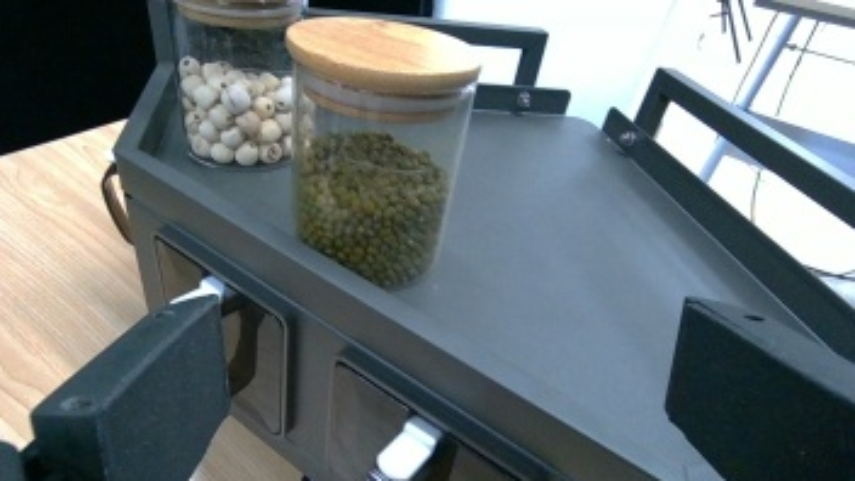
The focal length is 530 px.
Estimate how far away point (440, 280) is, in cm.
22.1
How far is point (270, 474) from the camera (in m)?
0.284
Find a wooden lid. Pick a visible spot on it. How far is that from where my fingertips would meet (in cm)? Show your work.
Where the fingertips would meet: pixel (441, 331), depth ≈ 11.2 cm
Wooden lid: pixel (380, 54), depth ≈ 16.4 cm
Forward = object depth - fingertip depth = 16.4 - 11.2 = 5.2 cm
Right of the fingertips ≈ -1.5 cm
Down from the fingertips ≈ -8.3 cm
Distance = √(forward² + right² + down²) = √(5.2² + (-1.5)² + (-8.3)²) = 9.9 cm
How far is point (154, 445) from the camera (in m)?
0.074
